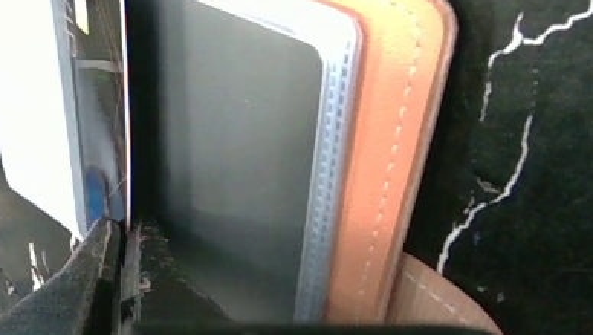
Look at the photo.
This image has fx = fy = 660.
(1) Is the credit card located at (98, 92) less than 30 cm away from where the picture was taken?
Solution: Yes
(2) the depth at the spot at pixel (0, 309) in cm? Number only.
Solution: 32.7
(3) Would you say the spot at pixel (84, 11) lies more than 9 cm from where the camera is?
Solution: Yes
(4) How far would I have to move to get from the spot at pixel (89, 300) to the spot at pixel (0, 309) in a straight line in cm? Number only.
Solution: 27.4
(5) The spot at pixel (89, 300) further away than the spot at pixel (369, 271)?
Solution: No
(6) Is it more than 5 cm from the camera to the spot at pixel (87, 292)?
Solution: Yes
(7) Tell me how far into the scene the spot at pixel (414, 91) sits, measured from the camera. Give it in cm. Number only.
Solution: 9.2
